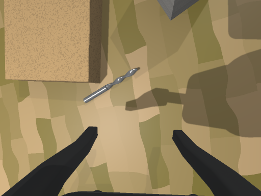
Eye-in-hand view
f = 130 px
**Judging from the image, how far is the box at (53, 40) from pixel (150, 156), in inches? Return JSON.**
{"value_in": 8.0}

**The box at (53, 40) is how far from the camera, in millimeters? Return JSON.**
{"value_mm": 164}

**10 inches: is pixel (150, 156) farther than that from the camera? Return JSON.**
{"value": false}

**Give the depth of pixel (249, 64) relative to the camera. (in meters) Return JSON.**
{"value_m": 0.150}

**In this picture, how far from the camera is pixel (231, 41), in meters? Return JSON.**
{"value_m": 0.153}

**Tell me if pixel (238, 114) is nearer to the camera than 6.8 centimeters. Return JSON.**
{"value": false}

